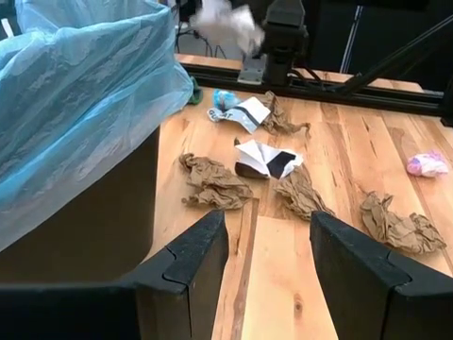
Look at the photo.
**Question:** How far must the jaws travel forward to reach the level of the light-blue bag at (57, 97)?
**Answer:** 5.0 centimetres.

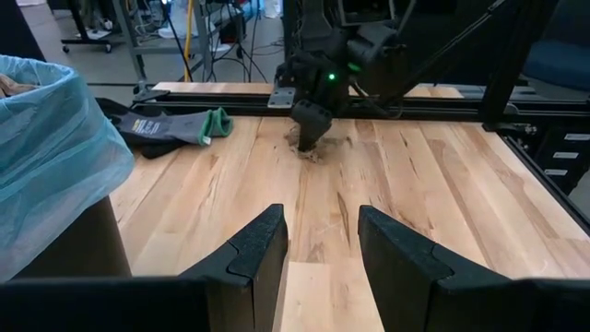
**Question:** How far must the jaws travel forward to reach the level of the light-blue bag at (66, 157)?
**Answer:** 5.9 centimetres.

